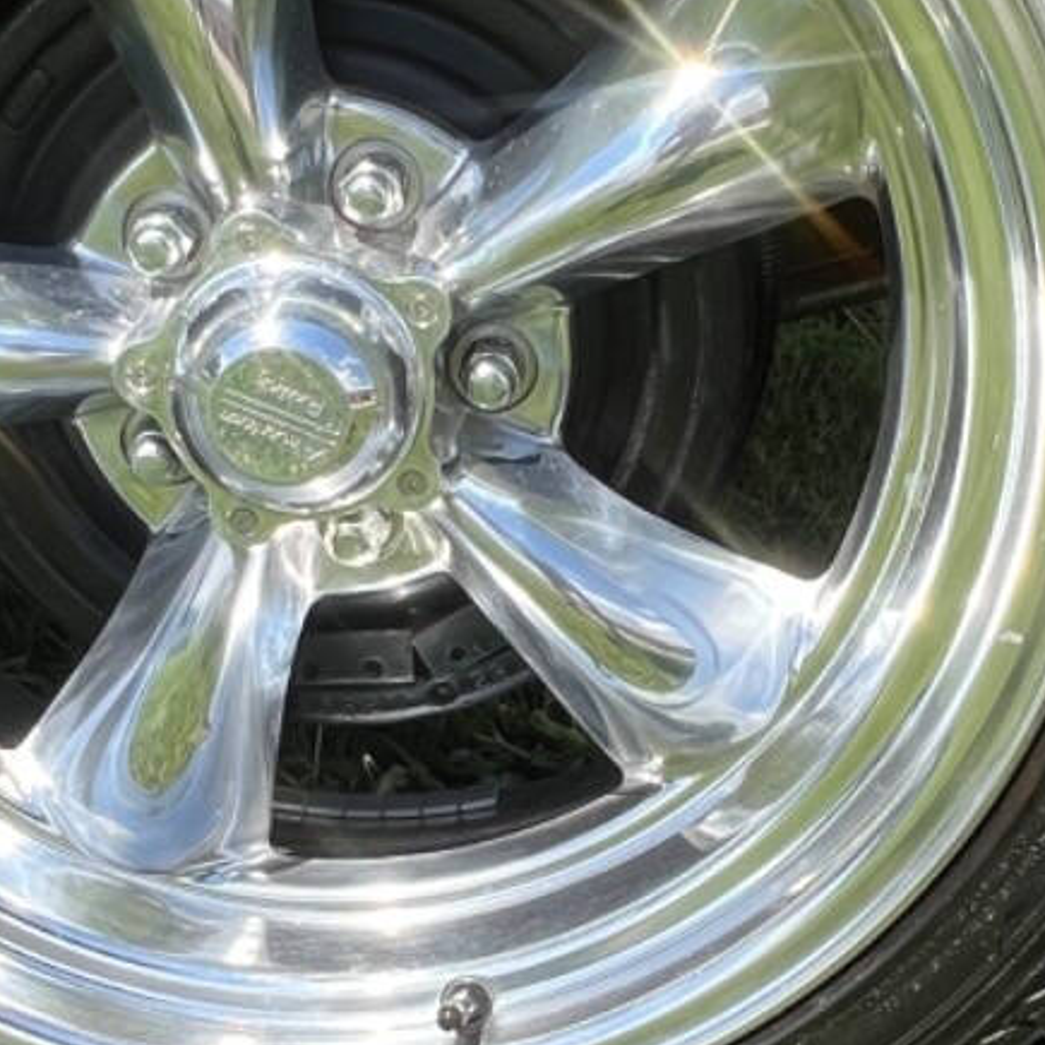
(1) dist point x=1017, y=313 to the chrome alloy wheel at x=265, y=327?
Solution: roughly 22.7 cm
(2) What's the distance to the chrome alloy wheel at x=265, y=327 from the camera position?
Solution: roughly 89.0 cm
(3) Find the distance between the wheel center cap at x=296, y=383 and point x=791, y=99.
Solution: roughly 17.2 cm
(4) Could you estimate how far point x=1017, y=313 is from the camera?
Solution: roughly 83.0 cm
